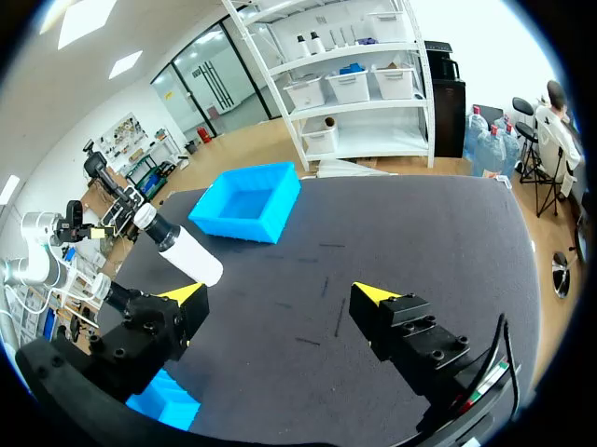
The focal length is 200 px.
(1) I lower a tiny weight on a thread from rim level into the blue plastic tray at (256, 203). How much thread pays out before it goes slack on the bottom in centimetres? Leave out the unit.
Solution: 7
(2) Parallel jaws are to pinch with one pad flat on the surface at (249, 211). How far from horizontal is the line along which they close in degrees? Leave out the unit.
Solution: 89
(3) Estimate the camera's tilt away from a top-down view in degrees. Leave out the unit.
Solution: 45
